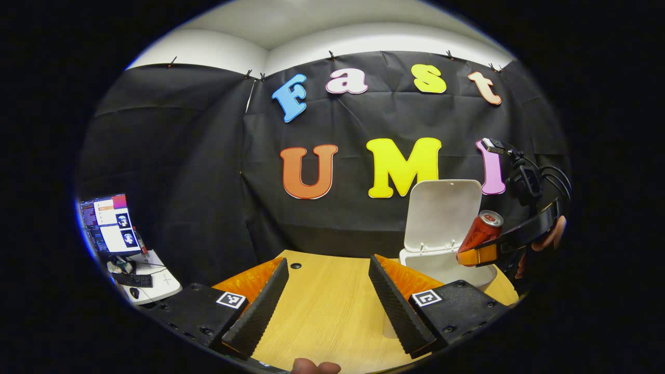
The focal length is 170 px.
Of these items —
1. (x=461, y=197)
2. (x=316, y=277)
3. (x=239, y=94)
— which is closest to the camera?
(x=461, y=197)

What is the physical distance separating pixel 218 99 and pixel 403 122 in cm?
96.8

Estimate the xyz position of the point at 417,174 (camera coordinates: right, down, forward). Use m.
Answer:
(0.379, -0.079, 0.655)

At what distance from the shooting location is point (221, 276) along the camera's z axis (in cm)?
63.3

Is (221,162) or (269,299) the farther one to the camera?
(221,162)

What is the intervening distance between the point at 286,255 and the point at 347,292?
40.2 cm

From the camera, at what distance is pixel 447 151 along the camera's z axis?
2.003 ft

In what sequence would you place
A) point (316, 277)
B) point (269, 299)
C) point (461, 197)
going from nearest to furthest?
point (269, 299)
point (461, 197)
point (316, 277)

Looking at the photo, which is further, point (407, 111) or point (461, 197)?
point (407, 111)

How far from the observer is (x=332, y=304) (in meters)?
0.421

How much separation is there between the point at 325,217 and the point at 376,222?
24.1cm

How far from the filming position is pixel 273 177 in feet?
2.615

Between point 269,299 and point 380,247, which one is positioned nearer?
point 269,299

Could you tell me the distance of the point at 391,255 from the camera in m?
0.737

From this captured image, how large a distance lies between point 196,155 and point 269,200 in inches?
18.33

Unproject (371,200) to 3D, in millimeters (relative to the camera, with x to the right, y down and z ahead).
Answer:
(182, 51, 722)

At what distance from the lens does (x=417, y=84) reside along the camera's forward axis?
0.606m

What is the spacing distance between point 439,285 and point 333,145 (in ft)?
2.375

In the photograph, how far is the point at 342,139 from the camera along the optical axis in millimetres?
722

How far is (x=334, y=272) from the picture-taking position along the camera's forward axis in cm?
62.2

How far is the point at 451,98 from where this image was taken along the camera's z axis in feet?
1.787

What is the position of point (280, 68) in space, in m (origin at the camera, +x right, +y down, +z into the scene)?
(-0.337, -0.924, 0.784)

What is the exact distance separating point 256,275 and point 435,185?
0.315m
